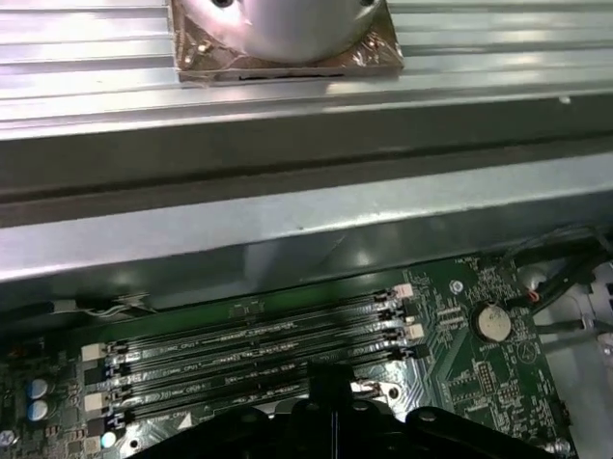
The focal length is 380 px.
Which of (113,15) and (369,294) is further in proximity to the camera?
(113,15)

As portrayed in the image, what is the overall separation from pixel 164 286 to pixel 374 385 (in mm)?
117

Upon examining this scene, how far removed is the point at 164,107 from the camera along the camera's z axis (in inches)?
9.34

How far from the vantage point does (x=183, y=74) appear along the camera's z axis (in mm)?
243

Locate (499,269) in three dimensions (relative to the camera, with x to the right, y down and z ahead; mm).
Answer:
(116, 24, 229)

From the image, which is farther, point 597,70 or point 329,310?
point 597,70

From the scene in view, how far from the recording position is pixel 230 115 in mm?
245

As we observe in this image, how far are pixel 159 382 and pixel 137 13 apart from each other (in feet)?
0.782

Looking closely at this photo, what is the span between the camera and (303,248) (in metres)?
0.124

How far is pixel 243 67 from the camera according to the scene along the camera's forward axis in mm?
250

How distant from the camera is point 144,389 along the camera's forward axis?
0.580 ft

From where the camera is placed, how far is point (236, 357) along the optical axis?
0.189m

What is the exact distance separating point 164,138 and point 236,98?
53mm

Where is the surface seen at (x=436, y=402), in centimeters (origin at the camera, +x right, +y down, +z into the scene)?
(7.0, 9.3, 20.2)

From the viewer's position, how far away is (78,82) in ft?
0.764

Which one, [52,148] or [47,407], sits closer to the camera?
[47,407]

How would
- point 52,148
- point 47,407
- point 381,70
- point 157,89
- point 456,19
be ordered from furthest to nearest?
point 456,19 → point 381,70 → point 157,89 → point 52,148 → point 47,407

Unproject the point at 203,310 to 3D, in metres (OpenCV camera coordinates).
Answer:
(-0.052, 0.041, 0.192)

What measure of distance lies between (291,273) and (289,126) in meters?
0.119

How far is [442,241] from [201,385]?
13.1 cm

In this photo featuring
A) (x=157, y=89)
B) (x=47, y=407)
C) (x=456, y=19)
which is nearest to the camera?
(x=47, y=407)

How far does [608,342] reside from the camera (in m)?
0.241

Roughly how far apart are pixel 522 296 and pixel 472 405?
0.070m
